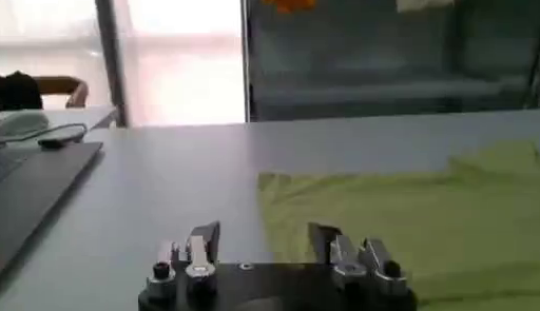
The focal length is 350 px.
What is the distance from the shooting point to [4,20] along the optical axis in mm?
1631

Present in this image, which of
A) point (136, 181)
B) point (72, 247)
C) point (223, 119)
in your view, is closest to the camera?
point (72, 247)

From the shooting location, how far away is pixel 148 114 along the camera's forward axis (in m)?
1.835

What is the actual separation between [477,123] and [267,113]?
1032 millimetres

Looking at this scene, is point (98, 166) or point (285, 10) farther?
point (285, 10)

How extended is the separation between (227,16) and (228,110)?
470 millimetres

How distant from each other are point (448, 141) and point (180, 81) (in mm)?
1446

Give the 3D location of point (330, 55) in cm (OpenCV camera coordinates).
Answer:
(26.9, -45.0, 157.4)

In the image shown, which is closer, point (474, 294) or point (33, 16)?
point (474, 294)

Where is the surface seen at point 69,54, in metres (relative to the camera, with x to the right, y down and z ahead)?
(-1.043, -0.525, 1.712)

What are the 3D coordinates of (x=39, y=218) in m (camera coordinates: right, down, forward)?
(-0.248, 0.068, 0.356)

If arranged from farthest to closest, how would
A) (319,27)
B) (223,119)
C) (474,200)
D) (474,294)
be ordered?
(223,119)
(319,27)
(474,200)
(474,294)

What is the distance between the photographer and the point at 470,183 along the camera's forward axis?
0.458 metres

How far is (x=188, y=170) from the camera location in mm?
507

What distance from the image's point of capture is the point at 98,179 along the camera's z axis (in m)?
0.479

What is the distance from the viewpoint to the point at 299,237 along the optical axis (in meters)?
0.353

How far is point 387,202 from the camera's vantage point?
0.415m

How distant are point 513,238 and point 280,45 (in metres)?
1.328

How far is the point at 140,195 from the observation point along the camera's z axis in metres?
0.437

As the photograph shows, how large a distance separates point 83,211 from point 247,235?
20.4cm

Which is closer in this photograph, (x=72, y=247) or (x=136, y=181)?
(x=72, y=247)

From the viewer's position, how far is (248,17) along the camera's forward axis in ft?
4.728

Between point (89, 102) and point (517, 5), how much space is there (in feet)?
6.432
